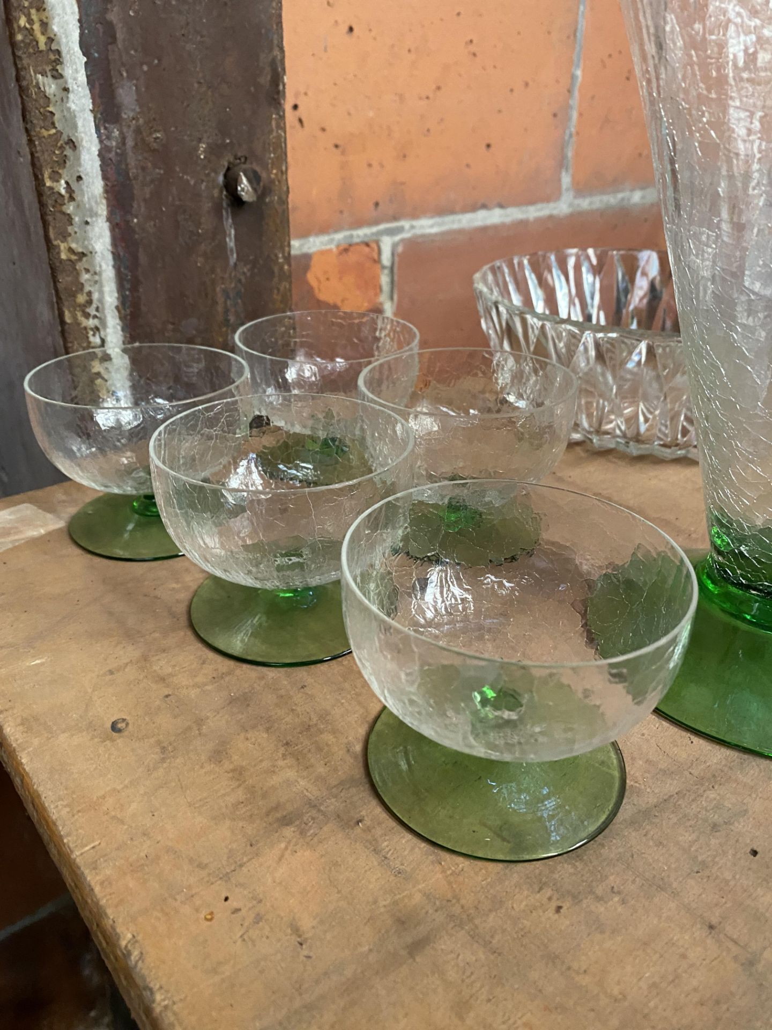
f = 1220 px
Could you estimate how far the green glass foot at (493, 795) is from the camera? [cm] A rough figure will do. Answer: approx. 33 centimeters
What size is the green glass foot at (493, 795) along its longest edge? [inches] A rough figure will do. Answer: approx. 3 inches
